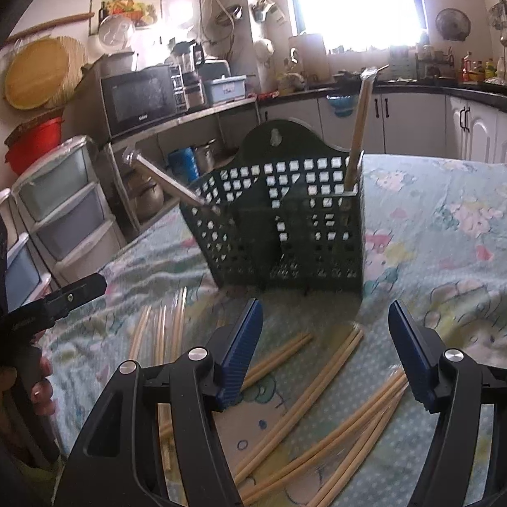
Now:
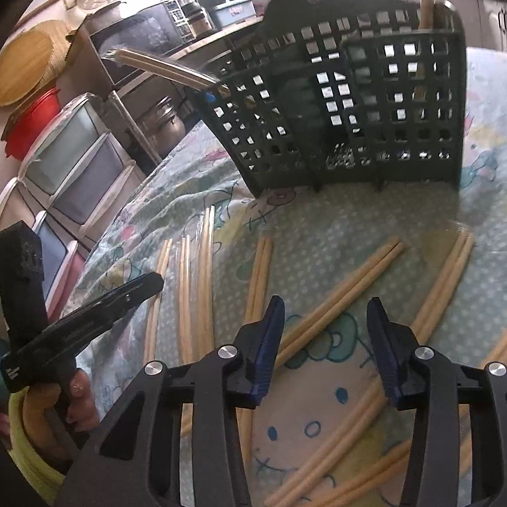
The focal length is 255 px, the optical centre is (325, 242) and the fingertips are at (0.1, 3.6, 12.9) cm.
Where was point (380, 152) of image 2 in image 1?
[305, 270]
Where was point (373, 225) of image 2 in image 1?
[296, 320]
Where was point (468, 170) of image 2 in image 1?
[373, 282]
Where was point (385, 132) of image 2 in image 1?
[309, 258]
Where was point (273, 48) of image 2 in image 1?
[243, 175]
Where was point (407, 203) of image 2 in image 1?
[322, 306]
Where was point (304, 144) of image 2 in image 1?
[255, 257]
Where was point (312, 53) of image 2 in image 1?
[270, 185]
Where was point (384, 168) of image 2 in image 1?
[310, 280]
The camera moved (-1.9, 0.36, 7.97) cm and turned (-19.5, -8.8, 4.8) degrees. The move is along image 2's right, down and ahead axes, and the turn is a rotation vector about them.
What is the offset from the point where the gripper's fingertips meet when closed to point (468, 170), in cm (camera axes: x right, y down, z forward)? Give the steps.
In image 1: (373, 282)
Lens distortion: too large to triangulate
Depth ≈ 16.0 cm
Right of the camera ≈ 10.5 cm
Down from the camera ≈ -5.3 cm
From the fingertips = (right, down, depth) - fingertips = (10.5, -5.3, 16.0) - (0.1, 3.6, 12.9) = (10.4, -8.9, 3.1) cm
Between the fingers? no
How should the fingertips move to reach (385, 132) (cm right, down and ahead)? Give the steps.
In image 1: (309, 258)
Lens distortion: too large to triangulate
Depth ≈ 14.4 cm
Right of the camera ≈ 3.7 cm
Down from the camera ≈ -6.7 cm
From the fingertips = (right, down, depth) - fingertips = (3.7, -6.7, 14.4) - (0.1, 3.6, 12.9) = (3.6, -10.3, 1.5) cm
Between the fingers? no
